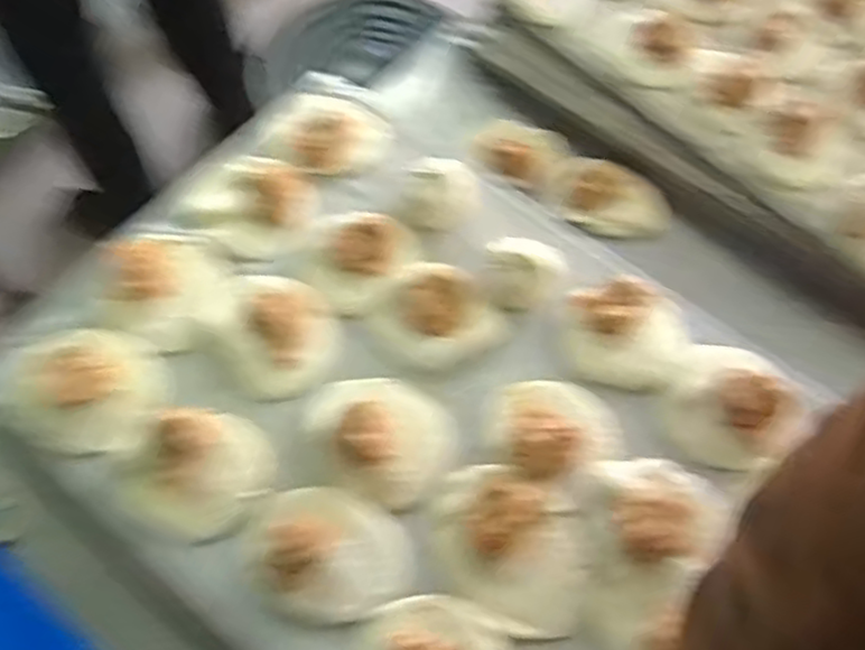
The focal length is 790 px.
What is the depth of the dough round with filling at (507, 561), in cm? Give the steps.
Edges: (511, 467), (511, 636)
Real size ≈ 11.4 cm
Size in the image = 636 - 467 = 169 px
Distance from the camera = focal length × real size / size in the image = 790 × 11.4 / 169 = 53.3 cm
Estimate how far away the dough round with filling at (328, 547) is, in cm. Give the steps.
Edges: (242, 555), (414, 555)
Real size ≈ 11.3 cm
Size in the image = 414 - 242 = 172 px
Distance from the camera = focal length × real size / size in the image = 790 × 11.3 / 172 = 51.9 cm
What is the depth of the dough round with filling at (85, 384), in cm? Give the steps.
Edges: (3, 389), (170, 389)
Real size ≈ 12.0 cm
Size in the image = 170 - 3 = 167 px
Distance from the camera = focal length × real size / size in the image = 790 × 12.0 / 167 = 56.8 cm
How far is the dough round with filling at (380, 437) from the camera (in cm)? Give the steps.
Edges: (304, 438), (458, 438)
Real size ≈ 10.9 cm
Size in the image = 458 - 304 = 154 px
Distance from the camera = focal length × real size / size in the image = 790 × 10.9 / 154 = 55.9 cm
